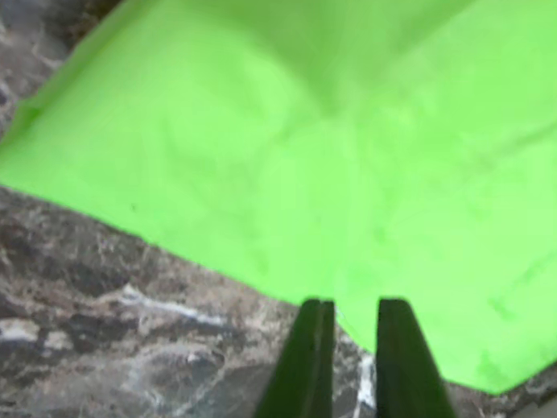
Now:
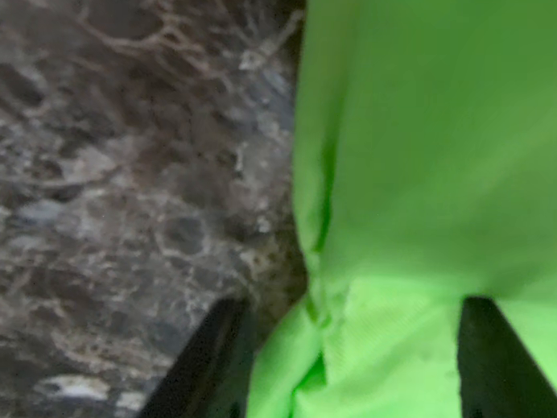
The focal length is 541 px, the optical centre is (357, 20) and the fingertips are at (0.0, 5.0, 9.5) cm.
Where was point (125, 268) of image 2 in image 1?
[54, 220]
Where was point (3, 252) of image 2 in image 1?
out of view
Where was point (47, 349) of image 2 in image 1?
out of view
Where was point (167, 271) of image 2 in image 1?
[84, 220]
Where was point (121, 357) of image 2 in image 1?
[49, 298]
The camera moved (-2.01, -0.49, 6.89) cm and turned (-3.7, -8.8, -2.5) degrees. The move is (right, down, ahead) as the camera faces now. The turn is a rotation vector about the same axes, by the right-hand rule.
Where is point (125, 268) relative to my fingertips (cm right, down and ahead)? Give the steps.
Match in image 1: (54, 220)
Lens distortion: small
Without the rotation = (54, 220) rotated by (3.7, 8.8, 2.5) degrees = (153, 158)
Parallax in y = 158 - 268 = -110 px
Pixels from centre = 158 - 20 = 138 px
Depth = (focal length × move down - pixels from centre × move ahead) / parallax = (541 × (-0.49) - 138 × 6.89) / (-110) = (-265.09 - 950.82) / (-110) = -1215.91 / (-110) = 11.1 cm
Right of the camera ≈ -4.8 cm
Down from the camera ≈ 4.8 cm
From the fingertips = (right, down, depth) - fingertips = (-4.8, 4.8, 11.1) - (0.0, 5.0, 9.5) = (-4.8, -0.2, 1.6) cm
Is that point where the fingertips would close? no
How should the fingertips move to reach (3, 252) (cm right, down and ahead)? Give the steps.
Match in image 1: out of view, so can't triangulate
Depth by eye ≈ 10.2 cm
Right of the camera ≈ -6.7 cm
Down from the camera ≈ 4.1 cm
From the fingertips = (right, down, depth) - fingertips = (-6.7, 4.1, 10.2) - (0.0, 5.0, 9.5) = (-6.7, -0.9, 0.7) cm
Is that point where the fingertips would close? no
